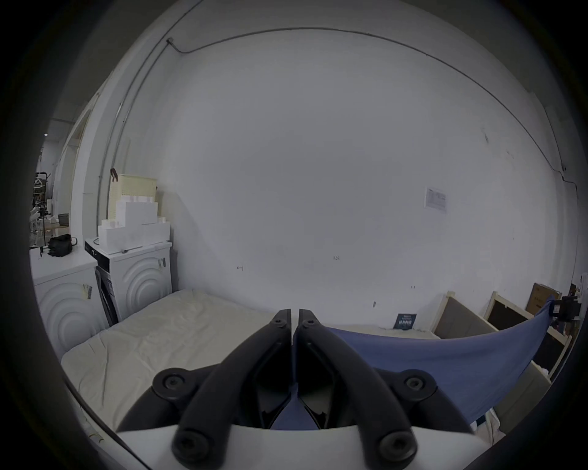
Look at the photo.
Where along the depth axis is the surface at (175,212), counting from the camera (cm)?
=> 123.4cm or so.
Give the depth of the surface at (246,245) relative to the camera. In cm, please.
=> 116.2cm or so.
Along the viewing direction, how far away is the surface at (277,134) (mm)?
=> The camera is 1050mm from the surface at (277,134).
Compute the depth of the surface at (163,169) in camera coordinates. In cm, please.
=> It's 122.2cm away.
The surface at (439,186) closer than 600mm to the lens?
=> nope
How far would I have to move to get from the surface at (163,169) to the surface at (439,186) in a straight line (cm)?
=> Roughly 226.3cm in a straight line.
